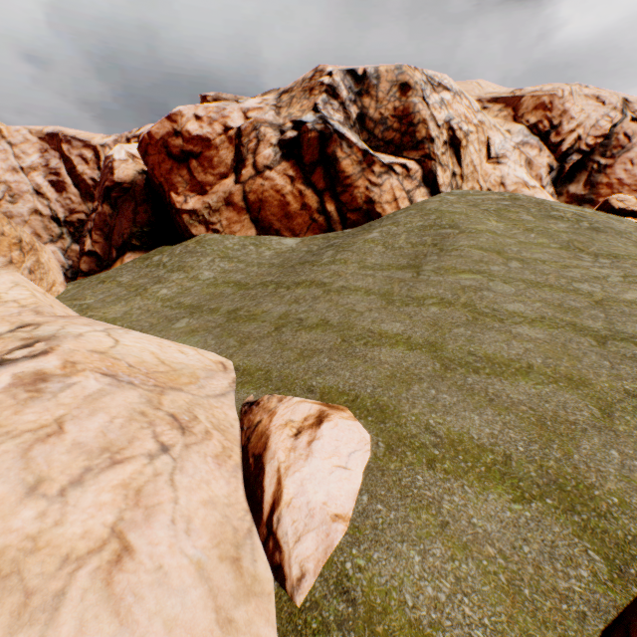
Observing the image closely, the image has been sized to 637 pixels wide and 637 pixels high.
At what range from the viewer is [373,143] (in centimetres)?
2755

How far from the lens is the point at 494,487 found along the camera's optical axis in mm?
5012

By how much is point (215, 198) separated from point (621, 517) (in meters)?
28.5

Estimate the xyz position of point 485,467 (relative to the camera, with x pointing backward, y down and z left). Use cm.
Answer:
(-534, 249, -280)

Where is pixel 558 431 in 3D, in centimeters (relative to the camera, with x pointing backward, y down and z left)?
(-578, 205, -436)

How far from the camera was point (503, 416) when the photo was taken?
6.23m

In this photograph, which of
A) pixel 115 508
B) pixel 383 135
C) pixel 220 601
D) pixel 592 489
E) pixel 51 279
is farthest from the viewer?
pixel 383 135

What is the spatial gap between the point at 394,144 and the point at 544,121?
2470 centimetres

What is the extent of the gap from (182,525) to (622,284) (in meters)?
16.0

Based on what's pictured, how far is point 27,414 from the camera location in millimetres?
5387

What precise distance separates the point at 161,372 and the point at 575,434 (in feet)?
29.0

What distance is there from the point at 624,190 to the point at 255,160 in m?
45.8

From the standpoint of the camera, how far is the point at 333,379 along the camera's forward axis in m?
8.07

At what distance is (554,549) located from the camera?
419 centimetres

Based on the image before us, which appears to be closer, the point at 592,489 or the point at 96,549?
the point at 96,549

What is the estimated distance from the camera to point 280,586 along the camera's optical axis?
410cm

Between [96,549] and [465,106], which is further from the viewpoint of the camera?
[465,106]

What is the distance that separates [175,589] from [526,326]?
1001 centimetres

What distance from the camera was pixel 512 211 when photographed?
72.5 ft

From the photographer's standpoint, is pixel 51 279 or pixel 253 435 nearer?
pixel 253 435

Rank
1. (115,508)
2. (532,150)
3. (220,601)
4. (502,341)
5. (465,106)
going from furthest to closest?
1. (532,150)
2. (465,106)
3. (502,341)
4. (115,508)
5. (220,601)

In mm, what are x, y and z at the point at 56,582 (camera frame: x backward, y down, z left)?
(-3518, 2918, 2897)

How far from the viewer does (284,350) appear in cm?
1005
